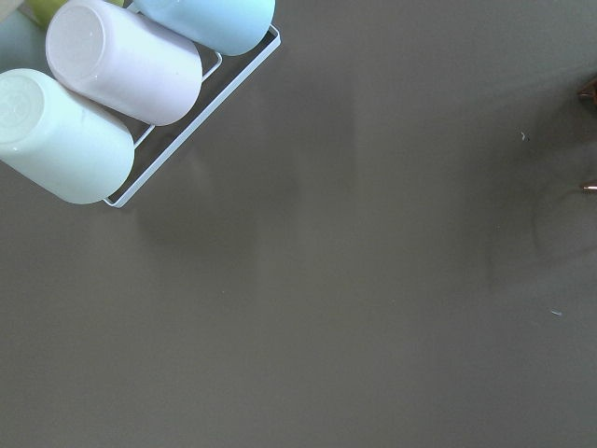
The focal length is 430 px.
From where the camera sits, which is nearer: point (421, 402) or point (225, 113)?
point (421, 402)

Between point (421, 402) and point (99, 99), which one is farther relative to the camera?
point (421, 402)

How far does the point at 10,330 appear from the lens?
1.319 feet

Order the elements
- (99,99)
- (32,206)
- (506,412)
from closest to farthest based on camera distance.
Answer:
(99,99)
(506,412)
(32,206)

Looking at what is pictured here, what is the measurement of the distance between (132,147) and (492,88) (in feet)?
1.06

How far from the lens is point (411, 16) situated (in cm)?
41.5

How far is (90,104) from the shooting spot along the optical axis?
0.943 ft

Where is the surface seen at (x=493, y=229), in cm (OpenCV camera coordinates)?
(17.7, 0.2, 39.3)

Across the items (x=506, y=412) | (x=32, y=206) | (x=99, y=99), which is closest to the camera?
(x=99, y=99)

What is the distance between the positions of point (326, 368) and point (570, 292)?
228 millimetres

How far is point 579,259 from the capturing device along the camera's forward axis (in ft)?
1.27

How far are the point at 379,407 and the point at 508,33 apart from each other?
36.7cm

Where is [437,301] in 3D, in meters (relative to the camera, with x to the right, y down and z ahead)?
(0.125, 0.067, 0.389)

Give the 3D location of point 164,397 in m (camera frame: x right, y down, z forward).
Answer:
(-0.121, 0.154, 0.391)

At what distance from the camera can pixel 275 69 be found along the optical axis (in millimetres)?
415

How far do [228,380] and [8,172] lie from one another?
0.29 metres

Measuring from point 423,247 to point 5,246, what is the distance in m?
0.39

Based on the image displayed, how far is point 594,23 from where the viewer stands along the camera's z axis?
1.335 feet

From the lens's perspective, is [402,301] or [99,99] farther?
[402,301]

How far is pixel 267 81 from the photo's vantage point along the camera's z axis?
414mm

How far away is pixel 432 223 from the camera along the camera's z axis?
1.299 ft

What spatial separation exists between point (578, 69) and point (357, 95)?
0.681 ft

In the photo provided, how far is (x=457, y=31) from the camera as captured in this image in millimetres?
411
